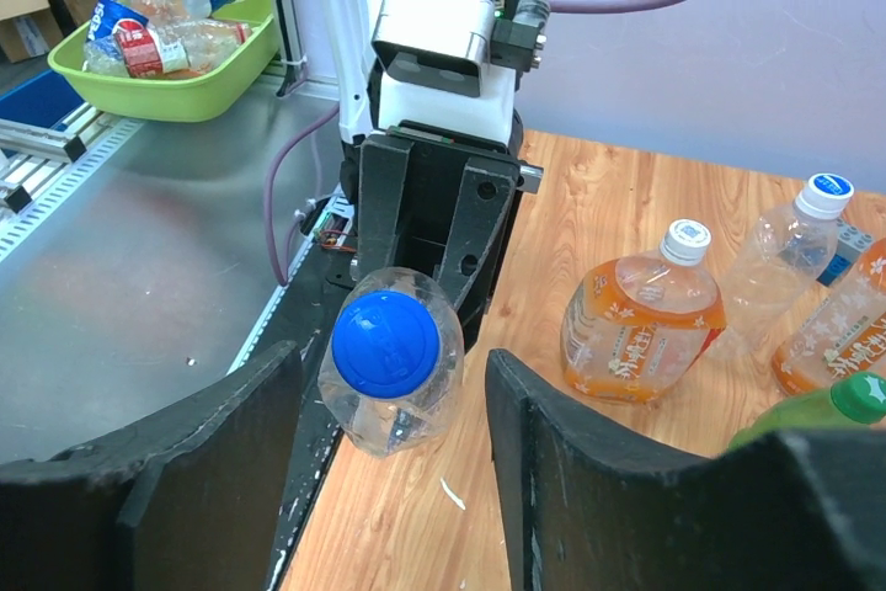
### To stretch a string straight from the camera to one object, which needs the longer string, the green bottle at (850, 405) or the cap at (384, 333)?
The green bottle

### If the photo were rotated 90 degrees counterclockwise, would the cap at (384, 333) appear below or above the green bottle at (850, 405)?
Below

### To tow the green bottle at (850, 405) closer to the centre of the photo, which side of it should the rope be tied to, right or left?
Left

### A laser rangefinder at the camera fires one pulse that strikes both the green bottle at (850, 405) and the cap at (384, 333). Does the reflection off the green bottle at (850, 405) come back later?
Yes

